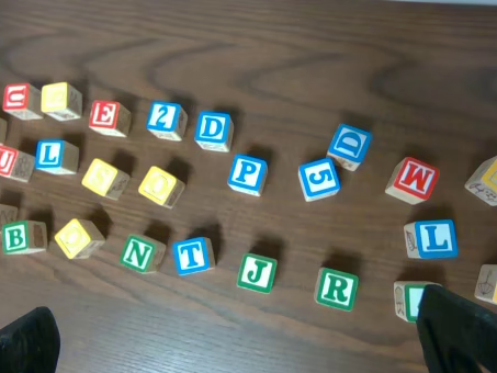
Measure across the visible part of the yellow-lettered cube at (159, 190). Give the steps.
Physical size ≈ 3.1 cm
Endpoints: (153, 201), (169, 174)
Size in pixels = √((169 - 153)² + (201 - 174)²) = 31 px
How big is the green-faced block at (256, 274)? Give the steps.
Physical size ≈ 3.0 cm
Endpoints: (253, 289), (261, 255)
Size in pixels = √((261 - 253)² + (289 - 255)²) = 35 px
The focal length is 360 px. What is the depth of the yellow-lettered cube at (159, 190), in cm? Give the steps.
Depth = focal length · physical size / size in pixels = 360 · 3.1 / 31 = 36.0 cm
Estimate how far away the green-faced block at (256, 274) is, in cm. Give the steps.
Depth = focal length · physical size / size in pixels = 360 · 3.0 / 35 = 30.9 cm
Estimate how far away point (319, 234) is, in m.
0.337
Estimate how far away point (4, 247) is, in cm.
36.2
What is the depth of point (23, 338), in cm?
8.0
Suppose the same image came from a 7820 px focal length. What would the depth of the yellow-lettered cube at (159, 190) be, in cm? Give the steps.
Depth = focal length · physical size / size in pixels = 7820 · 3.1 / 31 = 782.0 cm
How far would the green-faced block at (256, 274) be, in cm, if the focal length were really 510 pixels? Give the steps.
Depth = focal length · physical size / size in pixels = 510 · 3.0 / 35 = 43.7 cm
